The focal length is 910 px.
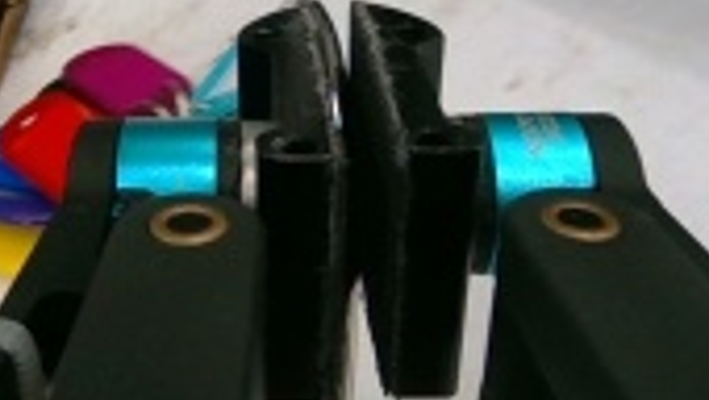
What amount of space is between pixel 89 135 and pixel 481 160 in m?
0.04

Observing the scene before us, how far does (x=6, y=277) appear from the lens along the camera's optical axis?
0.20 m

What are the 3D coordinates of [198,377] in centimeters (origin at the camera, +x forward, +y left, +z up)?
(5.9, 1.0, -1.1)

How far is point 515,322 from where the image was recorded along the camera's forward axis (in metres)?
0.08

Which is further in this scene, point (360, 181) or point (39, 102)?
point (39, 102)

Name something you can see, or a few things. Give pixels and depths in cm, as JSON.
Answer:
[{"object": "white tabletop", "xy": [706, 72], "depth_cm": 18.6}]

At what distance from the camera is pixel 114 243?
0.233 ft

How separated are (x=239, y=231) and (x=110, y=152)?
0.02 m

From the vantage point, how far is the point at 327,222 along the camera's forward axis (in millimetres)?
86

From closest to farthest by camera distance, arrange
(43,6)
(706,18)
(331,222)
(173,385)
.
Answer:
1. (173,385)
2. (331,222)
3. (706,18)
4. (43,6)

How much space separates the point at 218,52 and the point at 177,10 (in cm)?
2.5

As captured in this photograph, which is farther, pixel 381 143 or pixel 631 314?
pixel 381 143

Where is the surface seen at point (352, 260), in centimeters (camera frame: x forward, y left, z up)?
(9.9, 0.1, -0.6)

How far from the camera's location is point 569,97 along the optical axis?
0.625 feet

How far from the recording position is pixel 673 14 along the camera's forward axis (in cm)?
19.7

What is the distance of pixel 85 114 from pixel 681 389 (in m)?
0.16

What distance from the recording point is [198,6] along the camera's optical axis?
23.9 centimetres

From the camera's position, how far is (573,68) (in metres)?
0.20
